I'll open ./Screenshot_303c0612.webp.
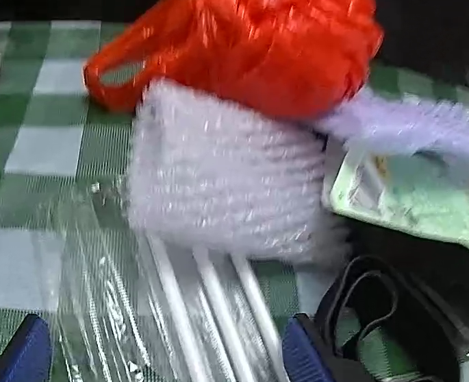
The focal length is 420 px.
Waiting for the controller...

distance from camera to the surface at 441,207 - 155 millimeters
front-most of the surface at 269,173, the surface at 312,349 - The surface at 312,349
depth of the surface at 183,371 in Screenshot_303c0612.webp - 121 millimeters
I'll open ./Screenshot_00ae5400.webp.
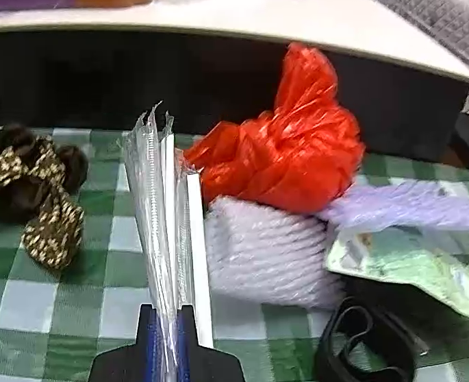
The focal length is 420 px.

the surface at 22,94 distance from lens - 305 millimeters
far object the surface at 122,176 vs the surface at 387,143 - The surface at 387,143
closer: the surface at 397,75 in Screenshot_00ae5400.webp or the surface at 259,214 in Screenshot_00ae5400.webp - The surface at 259,214 in Screenshot_00ae5400.webp
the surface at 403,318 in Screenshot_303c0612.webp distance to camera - 134 millimeters
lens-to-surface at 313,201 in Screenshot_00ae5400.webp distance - 242 millimeters
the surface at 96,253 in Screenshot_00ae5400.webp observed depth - 242 millimeters
